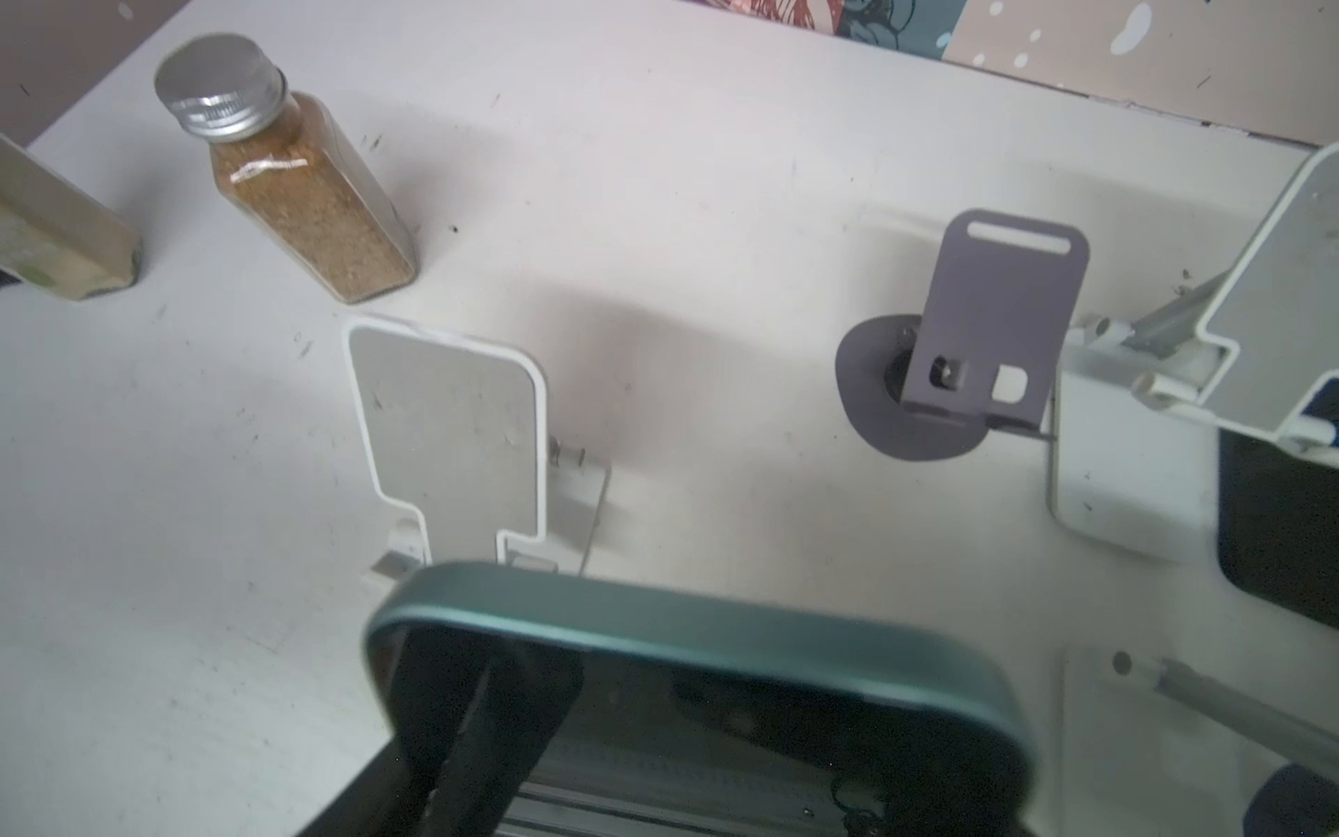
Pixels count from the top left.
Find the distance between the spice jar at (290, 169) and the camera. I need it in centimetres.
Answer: About 20.8 cm from the camera.
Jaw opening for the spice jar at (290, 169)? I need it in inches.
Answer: Best guess: 2.2 in.
